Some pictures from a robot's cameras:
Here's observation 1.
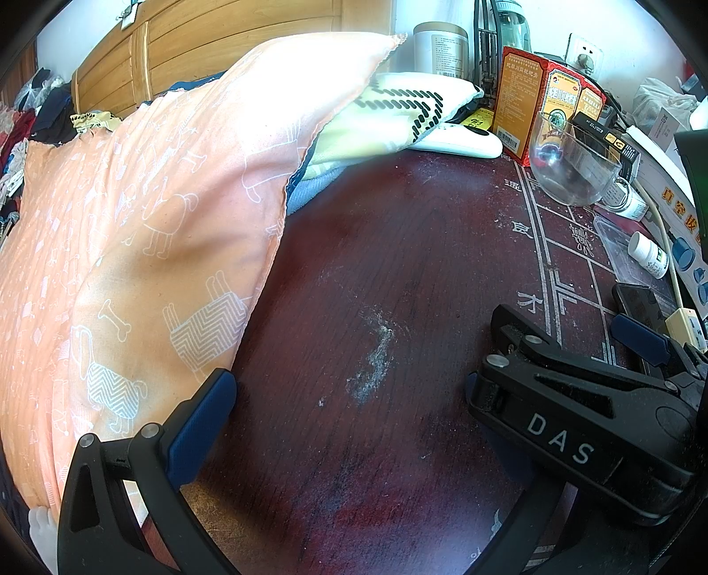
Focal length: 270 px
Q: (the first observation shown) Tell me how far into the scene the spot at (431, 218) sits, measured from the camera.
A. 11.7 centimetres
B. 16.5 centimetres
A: B
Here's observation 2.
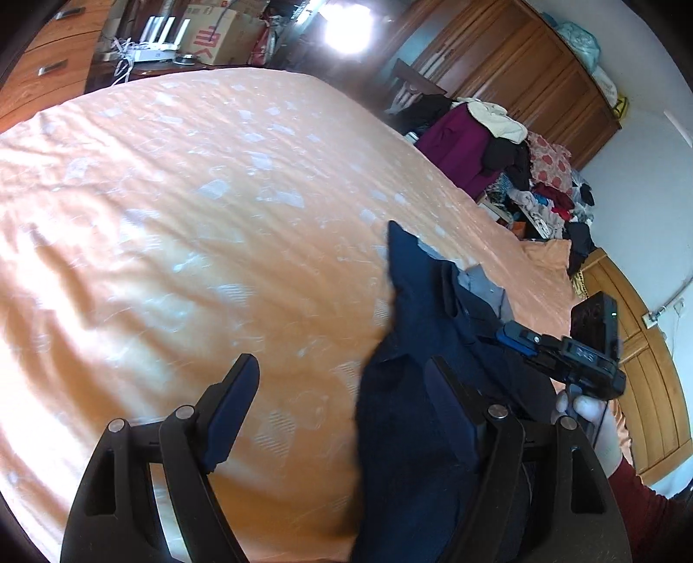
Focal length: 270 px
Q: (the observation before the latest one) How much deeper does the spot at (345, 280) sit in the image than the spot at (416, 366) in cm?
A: 2.6 centimetres.
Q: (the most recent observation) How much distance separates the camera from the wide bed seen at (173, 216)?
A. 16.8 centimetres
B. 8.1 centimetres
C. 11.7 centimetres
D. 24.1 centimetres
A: A
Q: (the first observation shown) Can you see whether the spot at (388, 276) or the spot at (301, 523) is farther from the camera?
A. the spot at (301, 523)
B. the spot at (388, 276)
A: B
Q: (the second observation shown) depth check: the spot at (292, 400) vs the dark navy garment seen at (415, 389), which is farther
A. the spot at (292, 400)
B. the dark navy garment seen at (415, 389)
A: B
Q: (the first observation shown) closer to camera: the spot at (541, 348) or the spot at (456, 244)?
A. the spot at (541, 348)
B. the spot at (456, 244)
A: A
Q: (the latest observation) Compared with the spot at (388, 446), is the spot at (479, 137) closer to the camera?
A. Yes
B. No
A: B
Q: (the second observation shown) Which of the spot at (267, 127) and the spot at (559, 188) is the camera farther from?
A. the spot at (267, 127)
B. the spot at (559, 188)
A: B
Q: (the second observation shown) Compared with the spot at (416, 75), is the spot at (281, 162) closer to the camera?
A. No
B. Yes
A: B
